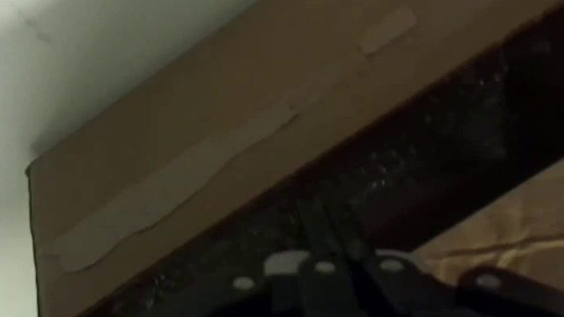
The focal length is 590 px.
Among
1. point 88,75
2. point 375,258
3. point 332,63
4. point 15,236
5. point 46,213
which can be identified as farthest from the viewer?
point 15,236

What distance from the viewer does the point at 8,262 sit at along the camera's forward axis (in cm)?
33.9

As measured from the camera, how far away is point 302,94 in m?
0.223

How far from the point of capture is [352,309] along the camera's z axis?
107 mm

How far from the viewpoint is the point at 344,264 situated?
0.133 metres

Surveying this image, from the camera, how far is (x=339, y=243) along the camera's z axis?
0.143 metres

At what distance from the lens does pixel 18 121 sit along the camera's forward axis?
286 mm

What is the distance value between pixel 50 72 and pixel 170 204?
0.358 feet

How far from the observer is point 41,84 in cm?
27.9

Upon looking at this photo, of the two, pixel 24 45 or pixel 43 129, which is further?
pixel 43 129

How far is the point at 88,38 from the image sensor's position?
10.80 inches

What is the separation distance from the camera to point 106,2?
0.267 metres

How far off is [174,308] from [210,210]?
9.7 cm

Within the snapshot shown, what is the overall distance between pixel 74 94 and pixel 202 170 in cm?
10.6

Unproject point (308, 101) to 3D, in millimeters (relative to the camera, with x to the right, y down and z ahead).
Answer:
(9, -21, 219)

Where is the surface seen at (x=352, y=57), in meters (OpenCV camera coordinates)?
(0.025, -0.037, 0.223)

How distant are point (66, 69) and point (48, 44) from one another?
1.6 cm

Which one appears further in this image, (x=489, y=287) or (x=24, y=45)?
(x=24, y=45)

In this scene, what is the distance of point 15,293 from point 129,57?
0.588 ft

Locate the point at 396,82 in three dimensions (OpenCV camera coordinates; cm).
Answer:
(3.8, -2.5, 20.2)

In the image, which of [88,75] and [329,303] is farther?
[88,75]

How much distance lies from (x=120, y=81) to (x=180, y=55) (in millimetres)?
33

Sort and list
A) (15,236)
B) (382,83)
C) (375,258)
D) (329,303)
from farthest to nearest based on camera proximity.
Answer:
(15,236) → (382,83) → (375,258) → (329,303)
